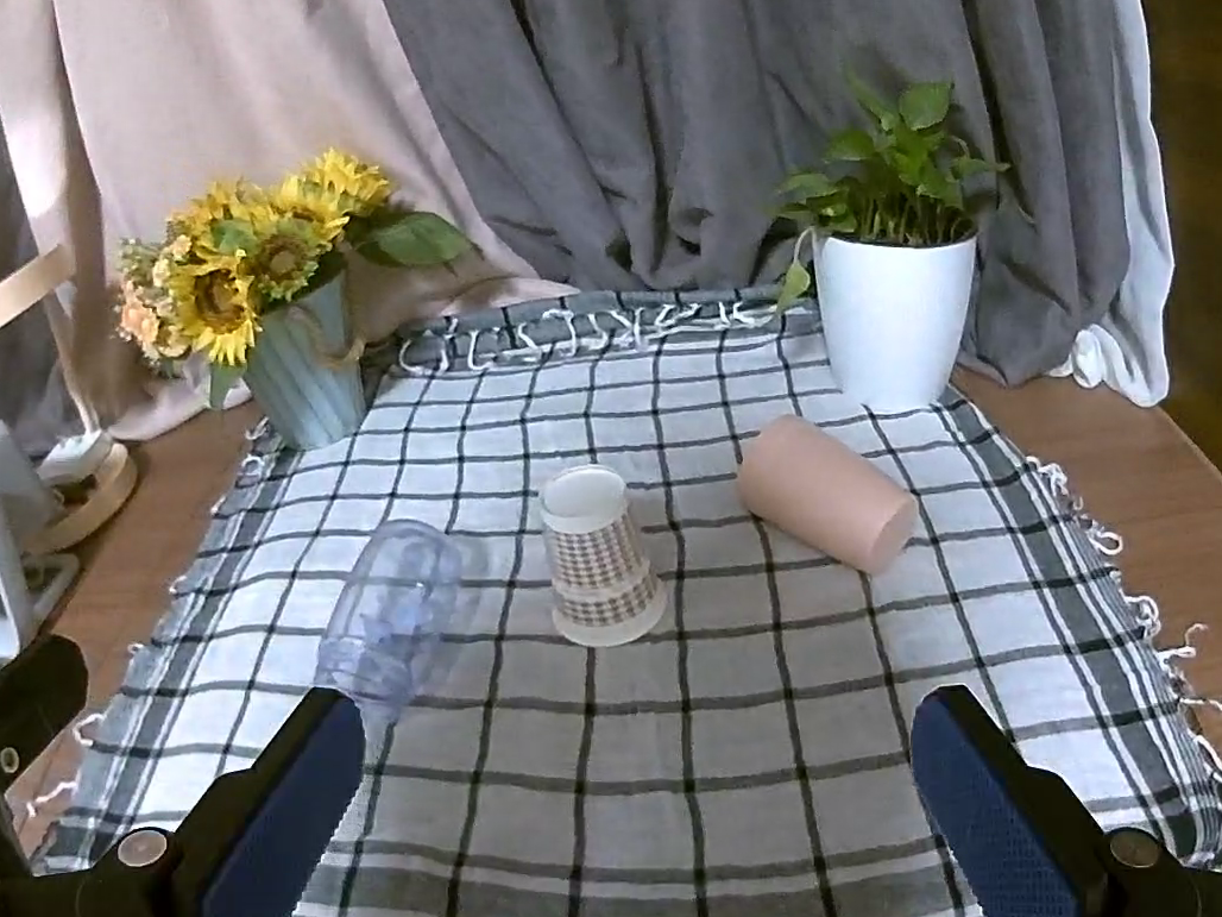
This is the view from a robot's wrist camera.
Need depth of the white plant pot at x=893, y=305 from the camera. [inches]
21.0 in
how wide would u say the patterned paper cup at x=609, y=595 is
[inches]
2.1 in
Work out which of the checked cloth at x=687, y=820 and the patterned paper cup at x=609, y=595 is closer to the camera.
the checked cloth
